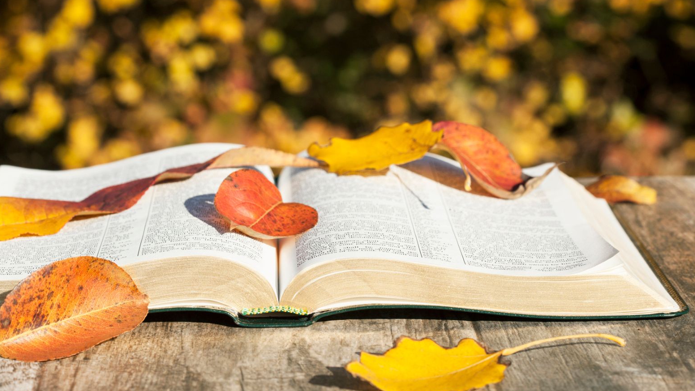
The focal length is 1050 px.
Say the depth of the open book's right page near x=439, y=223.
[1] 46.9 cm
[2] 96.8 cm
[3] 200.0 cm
1
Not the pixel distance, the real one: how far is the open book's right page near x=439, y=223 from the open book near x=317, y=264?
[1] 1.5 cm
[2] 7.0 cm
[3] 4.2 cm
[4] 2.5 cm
2
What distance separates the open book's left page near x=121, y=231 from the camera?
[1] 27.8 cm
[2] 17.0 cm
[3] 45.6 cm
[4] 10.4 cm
3
